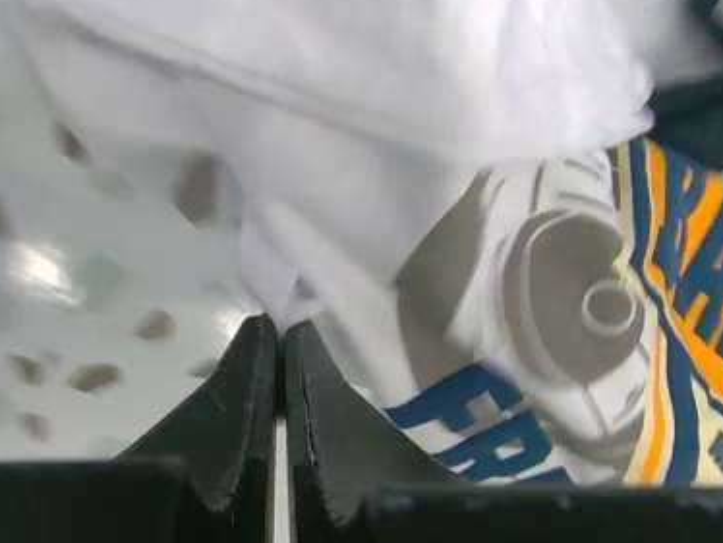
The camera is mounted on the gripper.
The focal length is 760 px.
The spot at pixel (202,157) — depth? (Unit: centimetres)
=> 21 centimetres
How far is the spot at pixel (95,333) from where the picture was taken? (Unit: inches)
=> 8 inches
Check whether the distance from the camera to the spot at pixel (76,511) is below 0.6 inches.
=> nope
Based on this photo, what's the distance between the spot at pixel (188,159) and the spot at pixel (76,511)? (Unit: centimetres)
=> 18 centimetres
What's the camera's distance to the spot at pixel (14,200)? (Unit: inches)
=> 8 inches
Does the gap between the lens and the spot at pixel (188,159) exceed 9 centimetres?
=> yep
